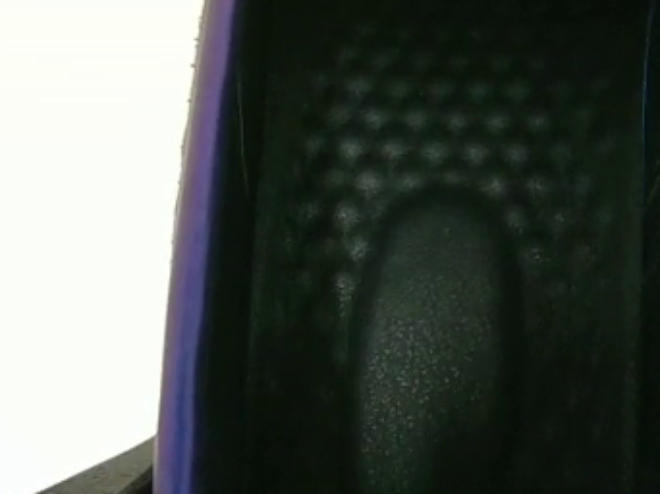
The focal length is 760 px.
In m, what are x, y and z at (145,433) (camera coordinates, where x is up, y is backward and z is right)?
(-0.085, -0.356, -0.083)

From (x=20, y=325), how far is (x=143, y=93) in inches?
5.03

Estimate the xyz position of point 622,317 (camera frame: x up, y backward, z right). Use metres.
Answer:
(-0.011, -0.109, 0.044)

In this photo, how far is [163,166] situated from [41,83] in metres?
0.078

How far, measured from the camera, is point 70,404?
0.364 meters

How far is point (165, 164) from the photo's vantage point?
0.393 m

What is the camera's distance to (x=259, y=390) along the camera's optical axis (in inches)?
4.26

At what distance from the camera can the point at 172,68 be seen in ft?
1.335

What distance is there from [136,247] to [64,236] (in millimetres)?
35

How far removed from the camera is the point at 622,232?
11.2cm

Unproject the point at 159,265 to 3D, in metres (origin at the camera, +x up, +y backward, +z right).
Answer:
(-0.010, -0.379, -0.080)

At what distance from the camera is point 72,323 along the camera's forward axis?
374 millimetres

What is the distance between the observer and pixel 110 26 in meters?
0.417

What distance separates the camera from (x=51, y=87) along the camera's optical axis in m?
0.411

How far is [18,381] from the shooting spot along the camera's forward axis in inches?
14.54
